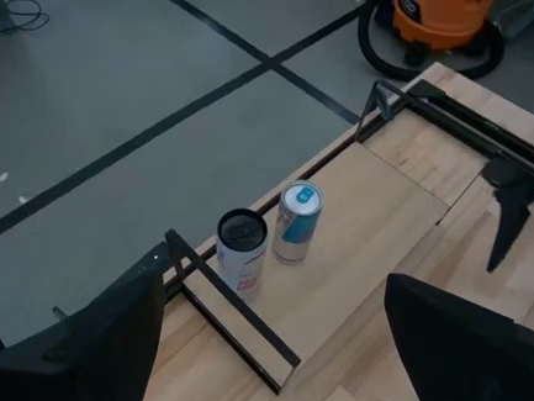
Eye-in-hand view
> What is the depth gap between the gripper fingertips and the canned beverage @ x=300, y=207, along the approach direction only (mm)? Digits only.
361
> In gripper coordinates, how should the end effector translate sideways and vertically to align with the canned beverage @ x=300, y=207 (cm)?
right 4.9, down 8.7
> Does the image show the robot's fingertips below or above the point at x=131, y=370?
above
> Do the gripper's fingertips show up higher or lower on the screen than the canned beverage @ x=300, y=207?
lower
